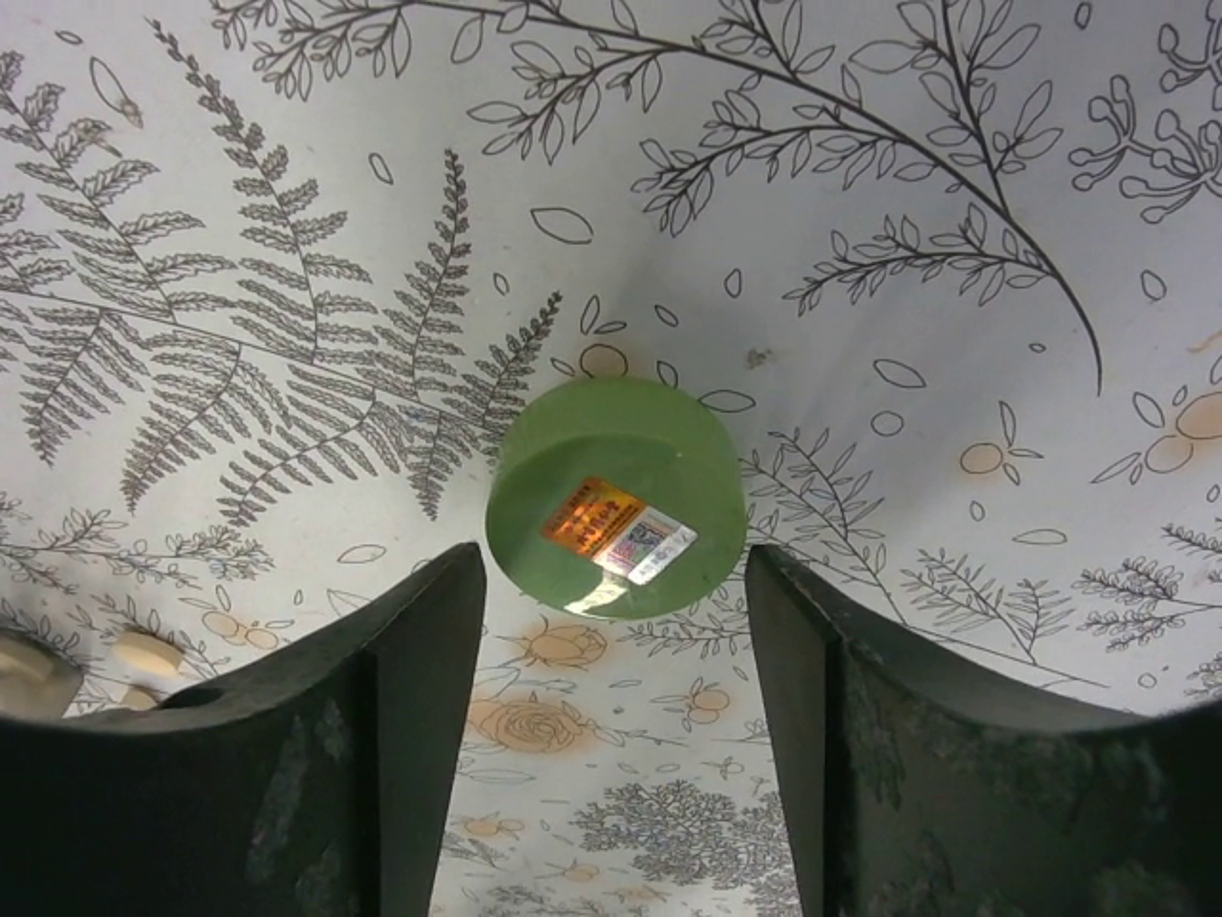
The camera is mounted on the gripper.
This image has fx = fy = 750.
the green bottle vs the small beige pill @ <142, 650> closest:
the green bottle
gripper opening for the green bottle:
4.6 cm
